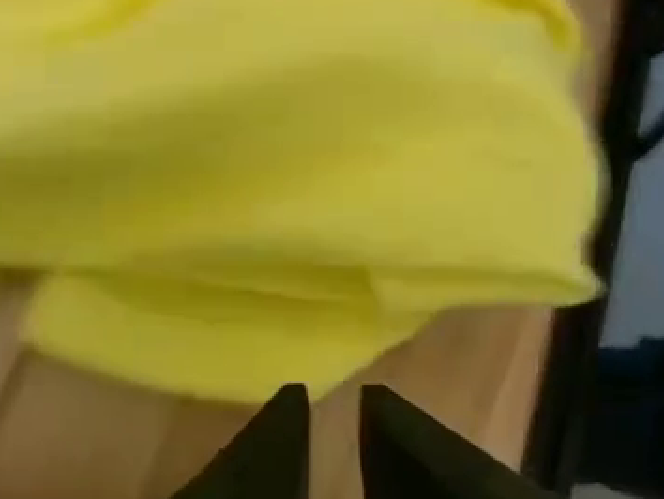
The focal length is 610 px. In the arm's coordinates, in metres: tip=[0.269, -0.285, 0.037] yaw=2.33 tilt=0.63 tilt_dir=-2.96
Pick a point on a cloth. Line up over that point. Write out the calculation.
Cloth: at (263, 141)
Spot straight below the gripper: (248, 410)
Gap right in the image ~ -0.009 m (measured in the arm's xy plane; from this camera angle, the point appears right of the landing spot)
Gap up in the image ~ 0.051 m
Image right, in the arm's axes = (cos(yaw), sin(yaw)) = (cos(2.33), sin(2.33)) = (-0.688, 0.725)
Image up, in the arm's axes = (-sin(yaw), cos(yaw)) = (-0.725, -0.688)
Move = gap right * image right + gap up * image up = -0.009 * (-0.688, 0.725) + 0.051 * (-0.725, -0.688) = (-0.031, -0.042) m
New position = tip + move = (0.269, -0.285) + (-0.031, -0.042) = (0.238, -0.327) m
Distance to move = sqrt((-0.031)**2 + (-0.042)**2) = 0.052 m
Lined up to begin with (within 0.02 m)? 0.052 >= 0.02, so no
